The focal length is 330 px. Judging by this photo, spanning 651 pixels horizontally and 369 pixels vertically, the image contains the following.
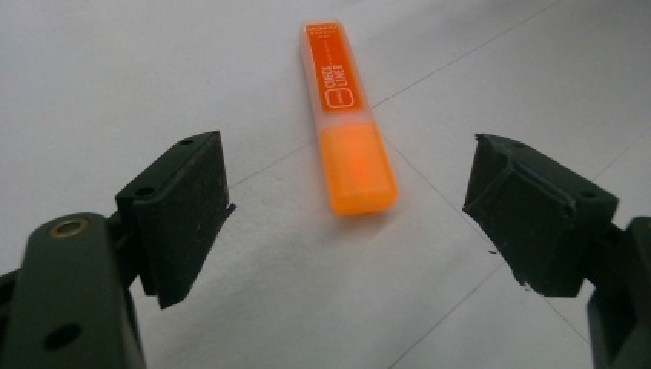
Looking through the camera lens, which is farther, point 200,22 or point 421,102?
point 200,22

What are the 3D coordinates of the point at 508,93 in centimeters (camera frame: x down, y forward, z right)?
(-4.9, 17.8, 9.8)

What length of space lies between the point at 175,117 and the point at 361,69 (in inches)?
3.93

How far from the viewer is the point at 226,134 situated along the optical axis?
0.158m

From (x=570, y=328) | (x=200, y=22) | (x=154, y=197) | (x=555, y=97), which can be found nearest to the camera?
(x=154, y=197)

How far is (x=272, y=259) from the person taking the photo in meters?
0.130

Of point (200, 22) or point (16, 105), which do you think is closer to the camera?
point (16, 105)

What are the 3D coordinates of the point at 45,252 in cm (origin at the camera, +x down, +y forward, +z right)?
(1.2, 6.0, -5.1)

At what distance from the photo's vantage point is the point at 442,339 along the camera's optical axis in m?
0.118

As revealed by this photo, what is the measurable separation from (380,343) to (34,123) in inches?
7.22

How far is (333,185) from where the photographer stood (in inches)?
5.04

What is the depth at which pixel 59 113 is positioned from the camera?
16.1 centimetres

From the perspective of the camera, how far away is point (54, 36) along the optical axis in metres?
0.188

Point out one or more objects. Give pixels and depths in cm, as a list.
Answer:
- orange highlighter [346, 116]: 14.4 cm

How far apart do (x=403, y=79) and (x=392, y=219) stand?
83 mm

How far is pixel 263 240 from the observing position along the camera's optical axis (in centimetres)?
13.4

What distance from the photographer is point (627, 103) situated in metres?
0.177

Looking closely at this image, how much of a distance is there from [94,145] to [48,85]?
51mm
